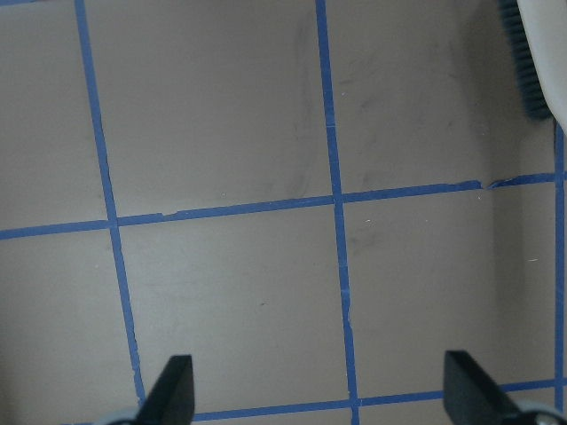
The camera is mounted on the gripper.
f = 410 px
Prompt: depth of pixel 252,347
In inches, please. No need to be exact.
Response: about 19 inches

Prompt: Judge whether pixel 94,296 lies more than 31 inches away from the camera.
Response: nope

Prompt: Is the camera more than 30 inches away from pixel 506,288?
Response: nope

